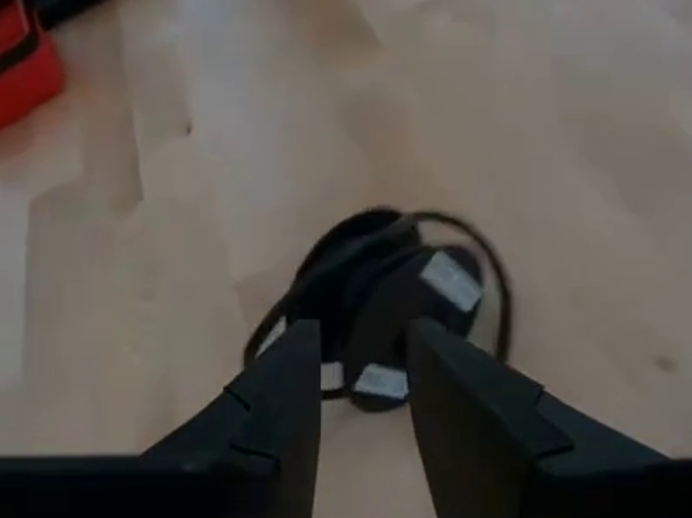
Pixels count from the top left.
does the gripper need to shift right to line up with the black reel at pixel (408,279)
yes
How far away along the pointing direction is the black reel at pixel (408,279) from the gripper fingertips in cm?
7.6 cm forward.
